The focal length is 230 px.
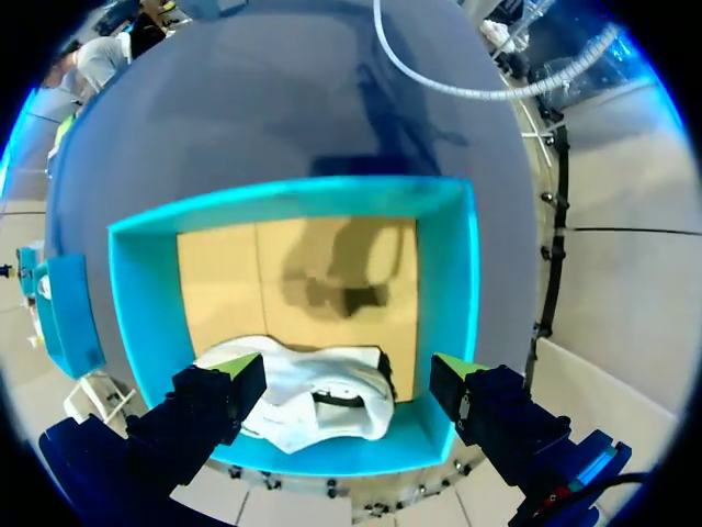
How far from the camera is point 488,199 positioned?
0.295 m

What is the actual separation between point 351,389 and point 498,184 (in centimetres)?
35.5

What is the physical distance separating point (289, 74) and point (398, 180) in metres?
0.308

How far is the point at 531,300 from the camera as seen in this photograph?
313 mm

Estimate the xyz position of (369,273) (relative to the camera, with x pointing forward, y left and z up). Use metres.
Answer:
(0.301, -0.026, -0.007)

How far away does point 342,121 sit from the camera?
0.282m

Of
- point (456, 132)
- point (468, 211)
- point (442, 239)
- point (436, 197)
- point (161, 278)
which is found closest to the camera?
point (468, 211)

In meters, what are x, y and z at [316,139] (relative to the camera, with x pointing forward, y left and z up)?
(0.284, 0.045, 0.178)

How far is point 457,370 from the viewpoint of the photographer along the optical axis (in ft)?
0.275

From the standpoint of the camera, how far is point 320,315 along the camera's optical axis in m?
0.304

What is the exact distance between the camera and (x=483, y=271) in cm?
30.6

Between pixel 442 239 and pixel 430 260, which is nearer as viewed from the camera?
pixel 442 239

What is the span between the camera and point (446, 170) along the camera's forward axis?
291 mm

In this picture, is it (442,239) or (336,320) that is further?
(336,320)

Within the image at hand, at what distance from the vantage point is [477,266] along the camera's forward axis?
16.7 cm

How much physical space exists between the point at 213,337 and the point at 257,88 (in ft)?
1.334

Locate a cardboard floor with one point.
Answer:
(297, 276)

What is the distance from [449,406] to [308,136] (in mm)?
333
